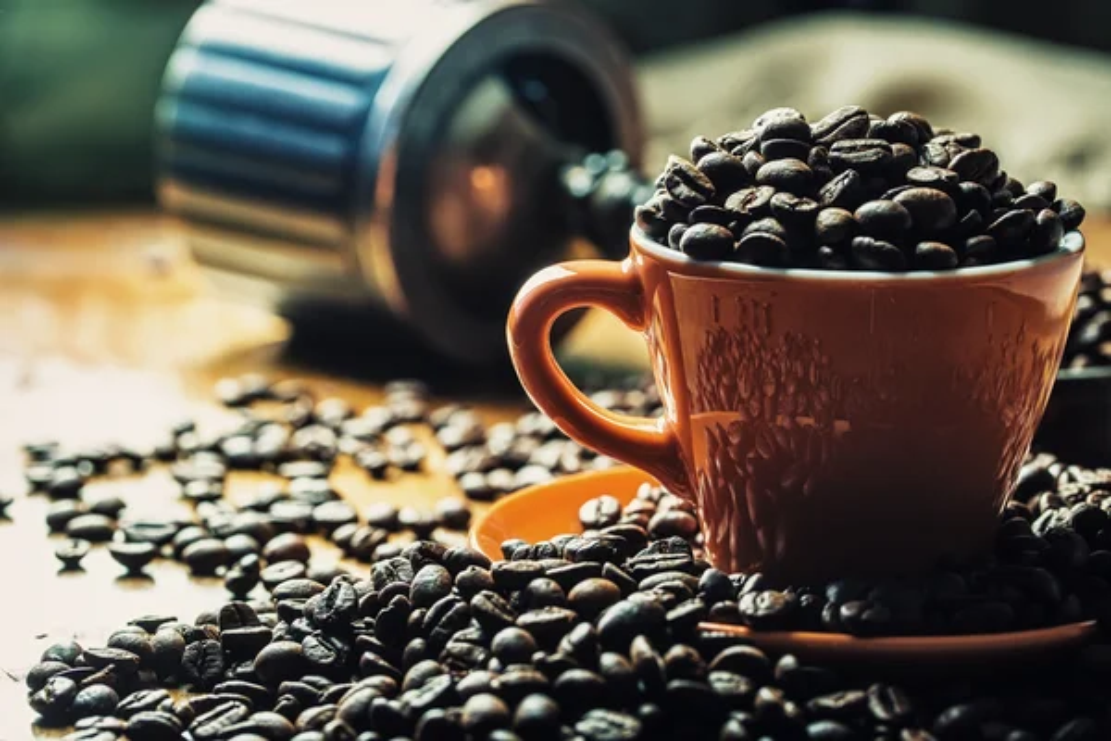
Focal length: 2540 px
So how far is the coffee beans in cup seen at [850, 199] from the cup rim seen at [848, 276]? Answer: 0.8 inches.
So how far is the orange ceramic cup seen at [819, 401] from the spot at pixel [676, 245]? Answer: 1.5 inches.
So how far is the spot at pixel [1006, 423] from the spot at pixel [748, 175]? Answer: 2.5 inches.
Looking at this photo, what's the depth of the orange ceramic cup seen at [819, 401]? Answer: 17.3 inches.
